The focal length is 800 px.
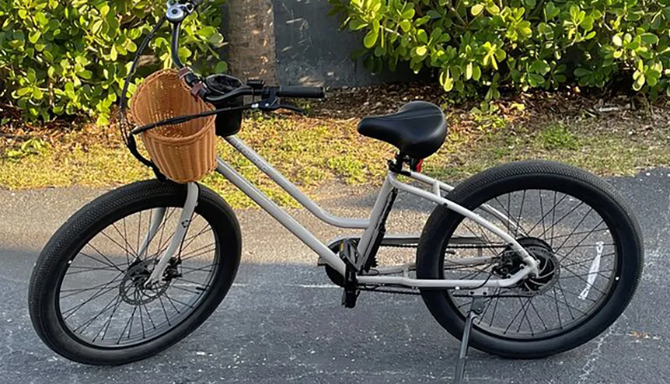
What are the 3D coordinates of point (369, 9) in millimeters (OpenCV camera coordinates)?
(224, -1180, 5192)

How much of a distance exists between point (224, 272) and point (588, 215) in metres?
1.95

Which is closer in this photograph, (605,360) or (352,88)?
(605,360)

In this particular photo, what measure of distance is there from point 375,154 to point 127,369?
2.52 metres

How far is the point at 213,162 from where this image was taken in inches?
111

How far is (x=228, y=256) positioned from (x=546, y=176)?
129 centimetres

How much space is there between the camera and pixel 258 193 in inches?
120

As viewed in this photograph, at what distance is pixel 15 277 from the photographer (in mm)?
3945

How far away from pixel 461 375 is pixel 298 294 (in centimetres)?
102

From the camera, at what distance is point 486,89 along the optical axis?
592 cm

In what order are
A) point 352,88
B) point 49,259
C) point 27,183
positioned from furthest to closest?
1. point 352,88
2. point 27,183
3. point 49,259

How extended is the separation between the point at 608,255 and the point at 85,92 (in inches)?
138

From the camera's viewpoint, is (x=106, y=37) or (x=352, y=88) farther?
(x=352, y=88)

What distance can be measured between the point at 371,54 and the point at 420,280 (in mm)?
3415

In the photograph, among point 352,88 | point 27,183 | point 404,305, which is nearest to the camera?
point 404,305

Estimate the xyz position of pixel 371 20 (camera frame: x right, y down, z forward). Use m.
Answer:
(0.24, -1.12, 5.23)

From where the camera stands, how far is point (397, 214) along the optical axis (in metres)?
4.48

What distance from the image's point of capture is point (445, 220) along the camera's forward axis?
291cm

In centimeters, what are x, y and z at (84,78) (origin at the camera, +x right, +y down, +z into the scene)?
(-166, -75, 533)

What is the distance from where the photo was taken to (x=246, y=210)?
180 inches

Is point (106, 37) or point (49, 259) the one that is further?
point (106, 37)

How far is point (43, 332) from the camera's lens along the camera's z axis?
301 cm

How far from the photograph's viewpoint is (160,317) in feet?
11.6
